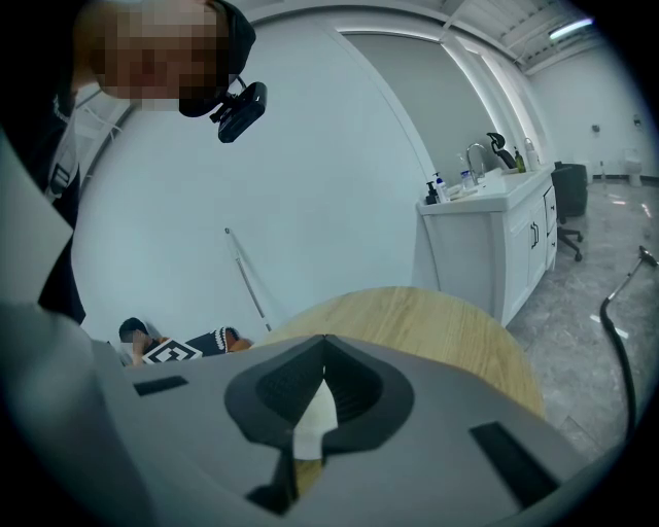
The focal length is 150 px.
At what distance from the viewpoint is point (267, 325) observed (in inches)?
30.88

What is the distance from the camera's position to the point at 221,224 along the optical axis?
2.376 feet

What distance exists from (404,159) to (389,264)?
23.31 inches

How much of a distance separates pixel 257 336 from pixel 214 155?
1.08 m

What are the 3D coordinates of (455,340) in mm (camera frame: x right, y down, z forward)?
(179, 114, 168)

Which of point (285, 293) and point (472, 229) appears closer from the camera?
point (472, 229)

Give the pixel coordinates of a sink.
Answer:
[496,189]

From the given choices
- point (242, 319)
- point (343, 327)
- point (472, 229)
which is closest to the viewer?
point (343, 327)

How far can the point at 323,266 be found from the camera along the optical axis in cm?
80.5

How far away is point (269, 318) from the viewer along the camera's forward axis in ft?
2.76

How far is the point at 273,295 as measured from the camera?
0.82 m

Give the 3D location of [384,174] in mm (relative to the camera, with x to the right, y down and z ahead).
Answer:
(294, -445, 732)

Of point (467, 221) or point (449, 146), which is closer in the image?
point (467, 221)

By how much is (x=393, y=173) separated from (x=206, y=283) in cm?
122.6

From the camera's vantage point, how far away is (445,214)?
622mm

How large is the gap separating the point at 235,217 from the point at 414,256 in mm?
1004

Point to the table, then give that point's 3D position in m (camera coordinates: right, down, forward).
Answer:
[432,319], at (0.175, 0.101, 0.223)

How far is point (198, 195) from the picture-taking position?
2.228 ft

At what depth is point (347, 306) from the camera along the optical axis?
40.0 cm
